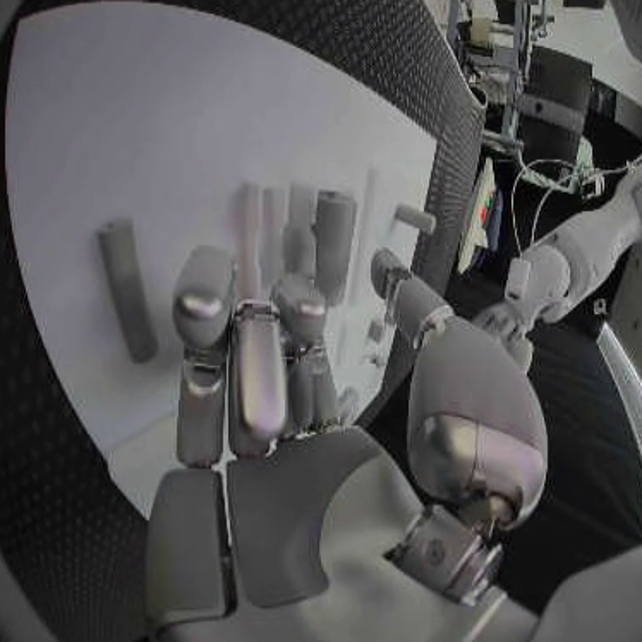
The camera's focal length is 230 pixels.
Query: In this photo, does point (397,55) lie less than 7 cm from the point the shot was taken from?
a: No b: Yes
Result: a
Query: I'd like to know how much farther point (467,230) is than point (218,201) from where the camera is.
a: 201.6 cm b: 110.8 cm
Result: b
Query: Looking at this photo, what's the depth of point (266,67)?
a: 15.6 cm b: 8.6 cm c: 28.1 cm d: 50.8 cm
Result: b
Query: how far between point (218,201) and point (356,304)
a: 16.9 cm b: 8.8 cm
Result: a
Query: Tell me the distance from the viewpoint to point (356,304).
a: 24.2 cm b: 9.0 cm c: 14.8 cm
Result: a
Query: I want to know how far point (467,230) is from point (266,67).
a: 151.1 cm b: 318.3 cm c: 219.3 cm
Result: a
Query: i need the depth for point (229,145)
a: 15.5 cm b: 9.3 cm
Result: b
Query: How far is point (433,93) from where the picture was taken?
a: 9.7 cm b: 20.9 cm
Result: b
